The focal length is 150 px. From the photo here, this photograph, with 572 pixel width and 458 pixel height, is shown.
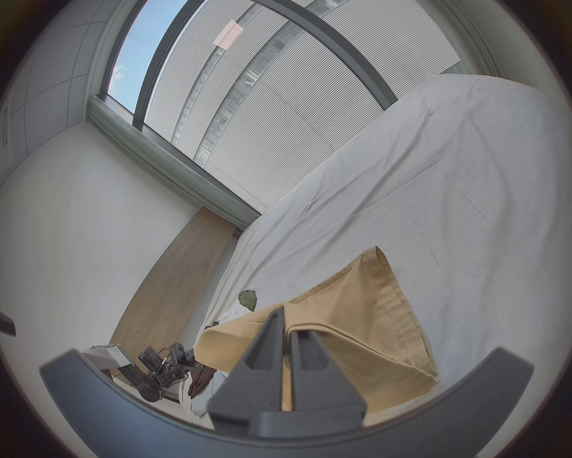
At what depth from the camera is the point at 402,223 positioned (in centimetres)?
27.1

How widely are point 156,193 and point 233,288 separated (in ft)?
3.802

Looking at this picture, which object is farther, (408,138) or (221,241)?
(221,241)

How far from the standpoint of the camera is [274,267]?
591 millimetres

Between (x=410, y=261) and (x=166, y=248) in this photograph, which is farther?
(x=166, y=248)

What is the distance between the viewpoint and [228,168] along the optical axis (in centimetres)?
123.1

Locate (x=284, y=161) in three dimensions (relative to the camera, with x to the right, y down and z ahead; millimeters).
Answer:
(-12, -525, 1125)

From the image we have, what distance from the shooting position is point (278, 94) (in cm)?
82.5

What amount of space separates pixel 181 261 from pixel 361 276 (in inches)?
46.96

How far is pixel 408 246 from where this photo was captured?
0.236 meters

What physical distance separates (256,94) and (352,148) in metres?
0.752

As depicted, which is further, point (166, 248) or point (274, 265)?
point (166, 248)

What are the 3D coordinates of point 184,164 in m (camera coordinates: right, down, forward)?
(-0.865, -0.559, 1.117)

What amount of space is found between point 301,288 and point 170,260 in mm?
1046

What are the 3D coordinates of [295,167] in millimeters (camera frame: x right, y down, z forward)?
(77, -482, 1138)

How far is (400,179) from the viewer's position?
13.08 inches

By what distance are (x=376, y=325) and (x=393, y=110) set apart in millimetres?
937

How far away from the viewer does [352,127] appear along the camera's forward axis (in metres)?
0.884

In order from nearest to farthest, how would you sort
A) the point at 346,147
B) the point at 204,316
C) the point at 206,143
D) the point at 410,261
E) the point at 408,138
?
the point at 410,261, the point at 408,138, the point at 346,147, the point at 204,316, the point at 206,143

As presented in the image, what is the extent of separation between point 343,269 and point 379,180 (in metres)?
0.290

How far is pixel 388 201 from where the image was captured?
1.088 feet

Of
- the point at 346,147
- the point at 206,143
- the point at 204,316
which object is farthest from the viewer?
the point at 206,143

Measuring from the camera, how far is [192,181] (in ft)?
3.817
